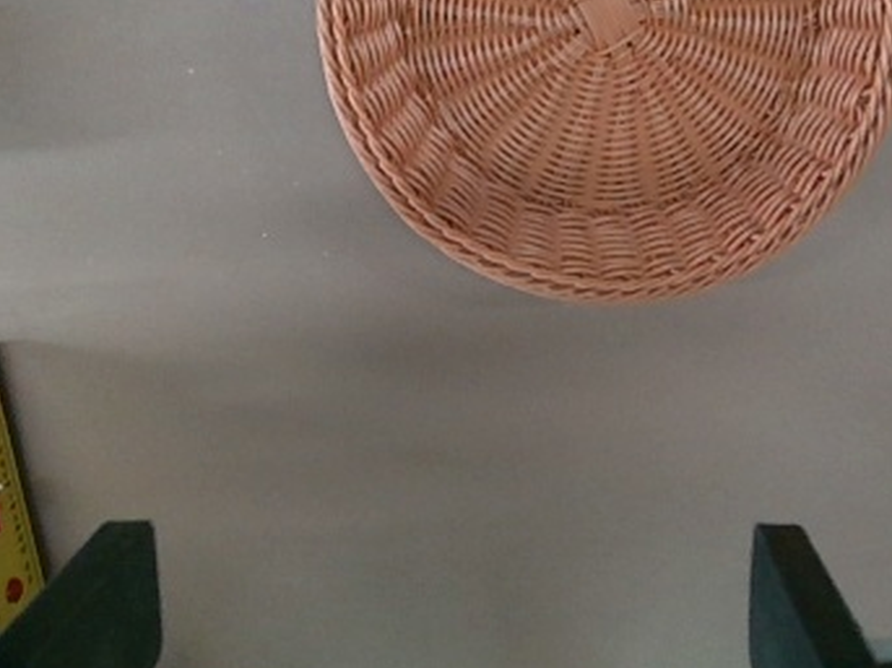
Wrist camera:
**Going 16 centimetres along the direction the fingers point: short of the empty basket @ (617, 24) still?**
yes

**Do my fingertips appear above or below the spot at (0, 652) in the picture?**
above

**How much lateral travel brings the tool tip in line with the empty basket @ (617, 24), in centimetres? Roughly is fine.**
right by 6 centimetres

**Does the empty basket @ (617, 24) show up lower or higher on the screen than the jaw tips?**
higher

